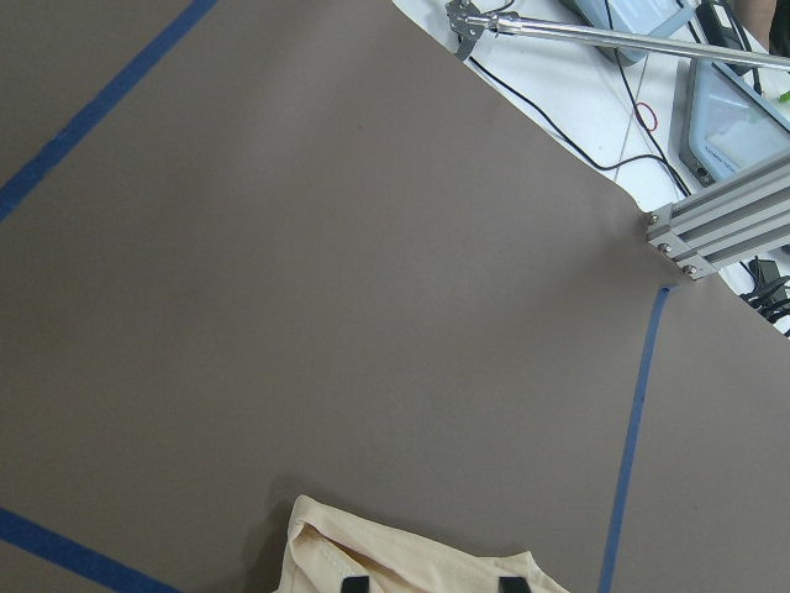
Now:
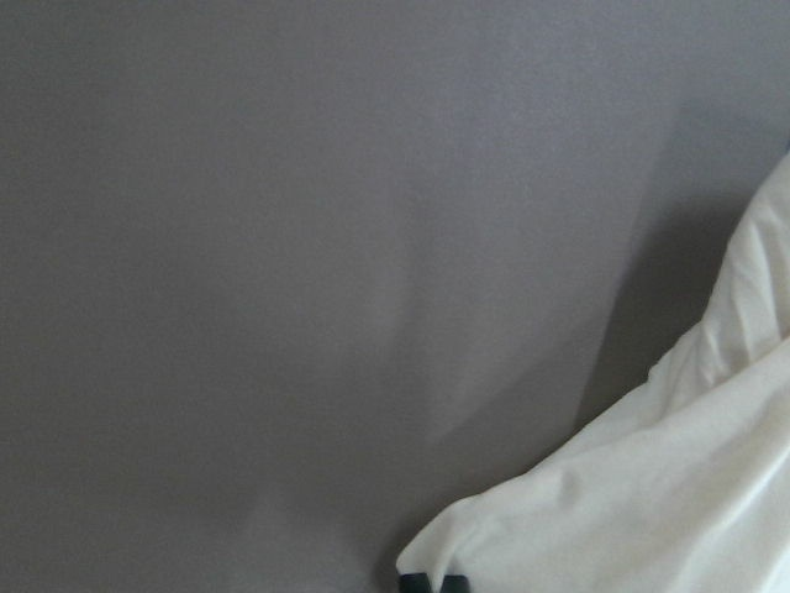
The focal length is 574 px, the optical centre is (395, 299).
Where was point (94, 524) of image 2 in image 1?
out of view
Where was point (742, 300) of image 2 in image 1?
out of view
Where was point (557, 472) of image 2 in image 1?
out of view
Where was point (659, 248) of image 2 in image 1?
out of view
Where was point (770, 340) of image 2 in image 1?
out of view
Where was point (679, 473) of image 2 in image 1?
out of view
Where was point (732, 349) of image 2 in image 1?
out of view
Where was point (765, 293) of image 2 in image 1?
out of view
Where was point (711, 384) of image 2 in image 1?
out of view
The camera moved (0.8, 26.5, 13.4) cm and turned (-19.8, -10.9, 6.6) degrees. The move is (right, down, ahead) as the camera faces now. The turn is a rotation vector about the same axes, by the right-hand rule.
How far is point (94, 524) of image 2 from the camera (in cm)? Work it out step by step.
Match in image 1: out of view, so can't triangulate
Depth ~ 14.3 cm
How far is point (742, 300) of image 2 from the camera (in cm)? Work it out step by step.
Match in image 1: out of view, so can't triangulate
Depth ~ 18.2 cm
